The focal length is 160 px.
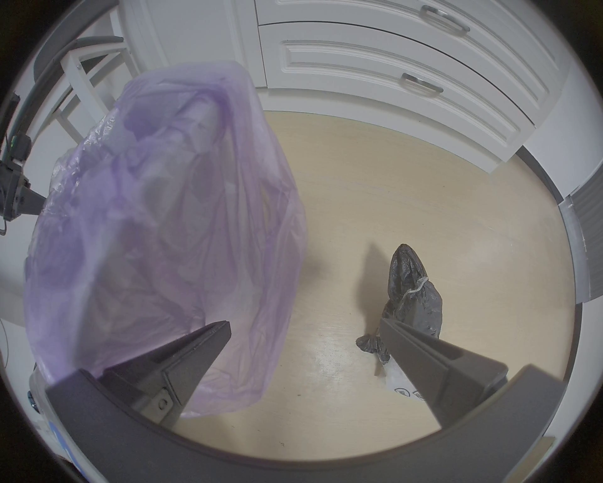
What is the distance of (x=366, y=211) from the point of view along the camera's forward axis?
295 millimetres

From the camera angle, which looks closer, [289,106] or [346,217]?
[346,217]

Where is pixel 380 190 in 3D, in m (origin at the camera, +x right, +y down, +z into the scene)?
(0.165, -0.109, 0.312)

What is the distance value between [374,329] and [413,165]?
1.280 ft

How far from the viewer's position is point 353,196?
0.307 m

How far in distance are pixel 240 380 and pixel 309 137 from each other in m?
0.533

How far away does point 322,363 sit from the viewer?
20.9cm

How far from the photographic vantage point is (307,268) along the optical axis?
10.27 inches

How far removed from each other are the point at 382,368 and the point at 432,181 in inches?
16.53

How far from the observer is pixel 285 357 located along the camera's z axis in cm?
21.3

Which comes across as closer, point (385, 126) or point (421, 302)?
point (421, 302)

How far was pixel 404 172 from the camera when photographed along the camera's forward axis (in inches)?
13.03

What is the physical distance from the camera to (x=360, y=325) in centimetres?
22.7

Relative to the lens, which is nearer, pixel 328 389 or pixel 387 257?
pixel 328 389

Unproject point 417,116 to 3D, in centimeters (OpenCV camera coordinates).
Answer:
(32.1, -34.5, 31.8)

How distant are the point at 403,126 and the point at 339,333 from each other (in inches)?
21.72

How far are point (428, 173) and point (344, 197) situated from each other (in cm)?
25.6

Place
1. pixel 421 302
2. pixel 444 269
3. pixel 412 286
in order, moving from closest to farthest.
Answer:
pixel 421 302 → pixel 412 286 → pixel 444 269

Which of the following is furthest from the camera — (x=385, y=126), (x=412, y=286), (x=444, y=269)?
(x=385, y=126)

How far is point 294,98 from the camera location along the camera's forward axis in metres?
0.379

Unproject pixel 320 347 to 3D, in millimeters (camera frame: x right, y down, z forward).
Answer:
(29, 158, 217)

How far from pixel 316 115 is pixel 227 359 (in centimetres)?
62.4

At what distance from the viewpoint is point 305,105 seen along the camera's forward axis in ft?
1.299
